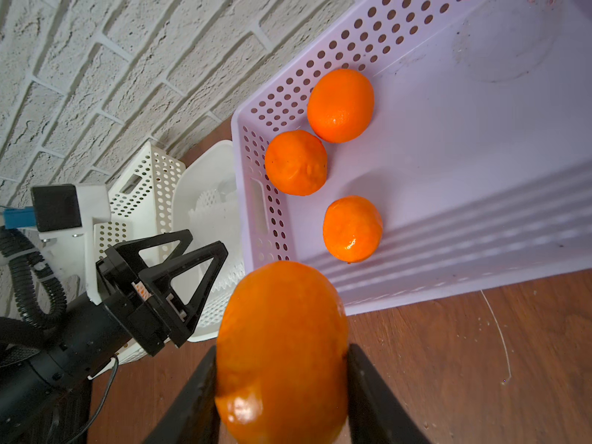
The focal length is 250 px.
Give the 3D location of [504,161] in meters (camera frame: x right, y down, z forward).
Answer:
(0.177, -0.049, 0.219)

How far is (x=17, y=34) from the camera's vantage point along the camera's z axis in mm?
317

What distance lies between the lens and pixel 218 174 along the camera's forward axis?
394 mm

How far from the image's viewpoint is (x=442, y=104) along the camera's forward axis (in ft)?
0.836

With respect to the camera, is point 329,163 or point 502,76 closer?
point 502,76

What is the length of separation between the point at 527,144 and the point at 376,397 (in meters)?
0.245

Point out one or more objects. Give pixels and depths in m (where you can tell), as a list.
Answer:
- lilac basket (481,269)
- bare orange (282,353): 0.077 m

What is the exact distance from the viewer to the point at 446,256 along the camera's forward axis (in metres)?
0.231

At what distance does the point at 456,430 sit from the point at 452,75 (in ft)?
0.977

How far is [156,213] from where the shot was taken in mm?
395

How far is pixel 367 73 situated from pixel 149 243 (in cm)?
30.9

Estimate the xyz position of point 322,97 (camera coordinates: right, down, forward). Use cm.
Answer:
(2.8, -12.6, 27.0)

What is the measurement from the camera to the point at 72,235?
188mm

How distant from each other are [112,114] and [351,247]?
1.620ft

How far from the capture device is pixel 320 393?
76mm

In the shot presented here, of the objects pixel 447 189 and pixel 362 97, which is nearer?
pixel 447 189

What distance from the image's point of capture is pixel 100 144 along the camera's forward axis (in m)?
0.503

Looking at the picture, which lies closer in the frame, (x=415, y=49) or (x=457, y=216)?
(x=457, y=216)
